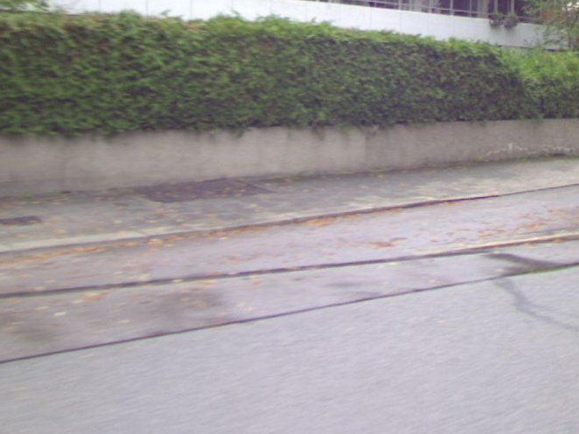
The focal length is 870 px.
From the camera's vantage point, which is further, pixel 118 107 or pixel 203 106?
pixel 203 106

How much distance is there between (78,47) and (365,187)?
160 inches

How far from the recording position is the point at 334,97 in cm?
1267

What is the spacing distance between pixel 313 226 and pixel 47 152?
334 cm

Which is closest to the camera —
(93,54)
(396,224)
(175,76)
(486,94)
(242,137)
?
(396,224)

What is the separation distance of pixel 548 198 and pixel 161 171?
197 inches

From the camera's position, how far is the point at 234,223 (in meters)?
9.16

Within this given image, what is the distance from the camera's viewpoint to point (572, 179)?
12.8 m

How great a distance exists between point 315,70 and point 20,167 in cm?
438

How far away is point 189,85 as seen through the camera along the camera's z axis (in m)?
11.1

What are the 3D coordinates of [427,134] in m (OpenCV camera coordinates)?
(2.29, -1.30, 14.19)

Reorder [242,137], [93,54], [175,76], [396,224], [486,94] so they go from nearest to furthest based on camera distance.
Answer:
[396,224]
[93,54]
[175,76]
[242,137]
[486,94]

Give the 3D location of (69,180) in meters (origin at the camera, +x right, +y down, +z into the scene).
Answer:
(-2.62, -0.43, 10.50)

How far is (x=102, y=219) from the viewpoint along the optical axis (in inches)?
357

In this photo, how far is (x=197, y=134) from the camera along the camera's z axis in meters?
11.5

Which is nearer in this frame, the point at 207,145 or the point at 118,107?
the point at 118,107

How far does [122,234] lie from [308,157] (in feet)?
15.7

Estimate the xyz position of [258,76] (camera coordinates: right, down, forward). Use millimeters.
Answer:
(-427, -1843, 11704)

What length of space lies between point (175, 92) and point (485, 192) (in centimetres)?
428

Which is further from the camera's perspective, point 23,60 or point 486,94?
point 486,94

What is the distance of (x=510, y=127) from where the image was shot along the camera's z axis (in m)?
15.6

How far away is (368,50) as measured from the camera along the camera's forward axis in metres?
13.0

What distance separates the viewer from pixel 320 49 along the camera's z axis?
40.8 ft
